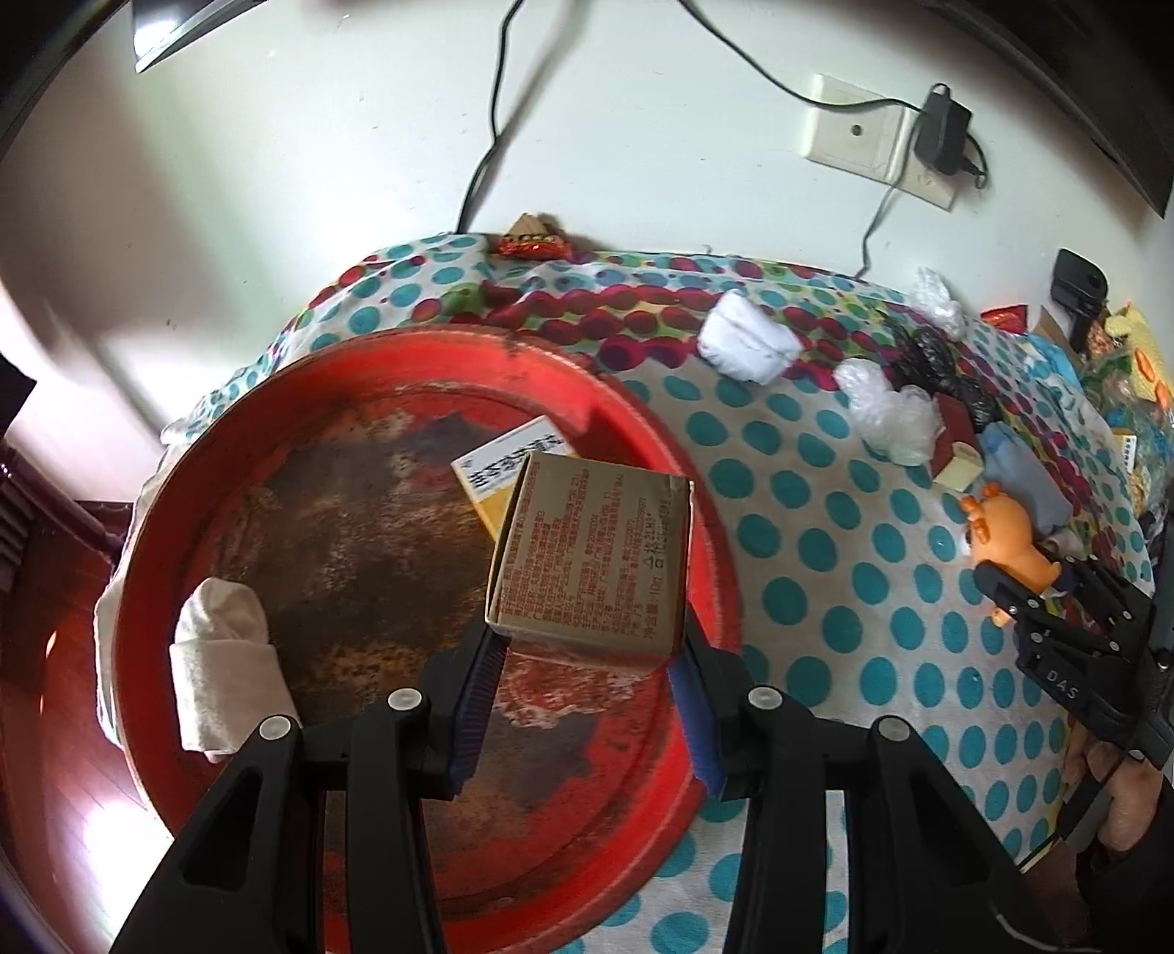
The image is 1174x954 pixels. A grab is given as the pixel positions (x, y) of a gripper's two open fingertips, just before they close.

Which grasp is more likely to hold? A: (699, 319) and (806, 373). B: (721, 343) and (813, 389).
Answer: A

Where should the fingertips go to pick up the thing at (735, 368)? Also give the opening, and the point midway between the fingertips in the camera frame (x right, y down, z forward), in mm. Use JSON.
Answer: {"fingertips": [[695, 316], [796, 385]], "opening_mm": 81, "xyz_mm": [99, -94, 258]}

